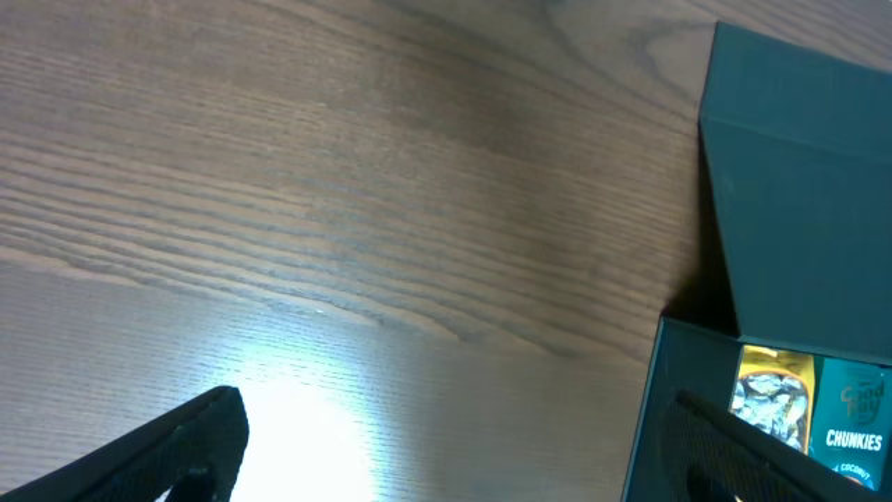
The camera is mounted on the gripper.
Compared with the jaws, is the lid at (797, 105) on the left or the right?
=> From what I can see, right.
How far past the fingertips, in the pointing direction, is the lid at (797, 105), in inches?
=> 13in more.
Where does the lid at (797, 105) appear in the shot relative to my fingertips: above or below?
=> The lid at (797, 105) appears above the fingertips in the shot.
